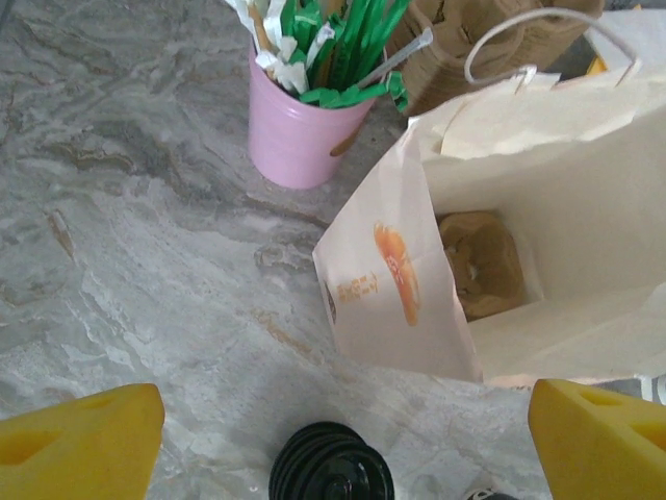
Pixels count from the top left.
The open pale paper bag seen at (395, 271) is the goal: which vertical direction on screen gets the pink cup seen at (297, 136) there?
down
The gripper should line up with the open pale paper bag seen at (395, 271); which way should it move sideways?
right
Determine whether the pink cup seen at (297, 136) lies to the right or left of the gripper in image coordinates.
left
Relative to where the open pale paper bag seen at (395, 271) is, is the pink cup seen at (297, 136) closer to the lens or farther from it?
farther
